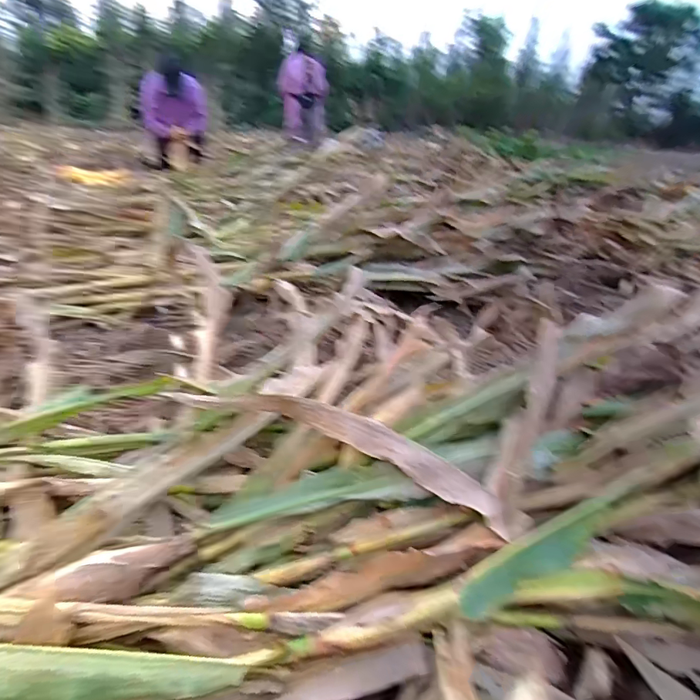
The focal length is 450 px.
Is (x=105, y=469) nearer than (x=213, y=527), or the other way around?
(x=213, y=527)

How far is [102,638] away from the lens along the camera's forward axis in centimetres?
51.0

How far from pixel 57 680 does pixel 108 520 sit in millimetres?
172

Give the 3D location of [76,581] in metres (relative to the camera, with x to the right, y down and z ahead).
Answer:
(-0.324, 0.275, 0.536)

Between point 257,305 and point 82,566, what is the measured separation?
116.7 centimetres

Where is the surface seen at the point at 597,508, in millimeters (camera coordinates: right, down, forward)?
(323, 207, 590)

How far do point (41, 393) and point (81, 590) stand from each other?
1.691ft

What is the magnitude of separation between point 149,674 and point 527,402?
1.949ft

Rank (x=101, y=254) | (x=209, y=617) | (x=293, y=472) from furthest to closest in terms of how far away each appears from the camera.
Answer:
1. (x=101, y=254)
2. (x=293, y=472)
3. (x=209, y=617)

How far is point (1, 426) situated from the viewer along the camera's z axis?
816 millimetres

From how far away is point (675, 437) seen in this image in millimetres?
658

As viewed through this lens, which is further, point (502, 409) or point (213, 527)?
point (502, 409)

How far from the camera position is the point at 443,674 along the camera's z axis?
17.38 inches

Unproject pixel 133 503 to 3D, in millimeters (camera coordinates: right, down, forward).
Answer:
(-288, 204, 602)

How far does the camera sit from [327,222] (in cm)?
188.8

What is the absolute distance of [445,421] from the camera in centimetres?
68.7

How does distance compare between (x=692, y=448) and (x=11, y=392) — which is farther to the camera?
(x=11, y=392)

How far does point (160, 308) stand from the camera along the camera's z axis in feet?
5.273

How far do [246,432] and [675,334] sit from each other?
83.9 centimetres

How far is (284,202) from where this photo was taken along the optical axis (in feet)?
6.781

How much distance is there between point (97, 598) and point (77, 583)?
29 mm

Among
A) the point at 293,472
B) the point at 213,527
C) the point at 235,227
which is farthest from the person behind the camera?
the point at 235,227

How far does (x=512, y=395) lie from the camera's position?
2.410 ft
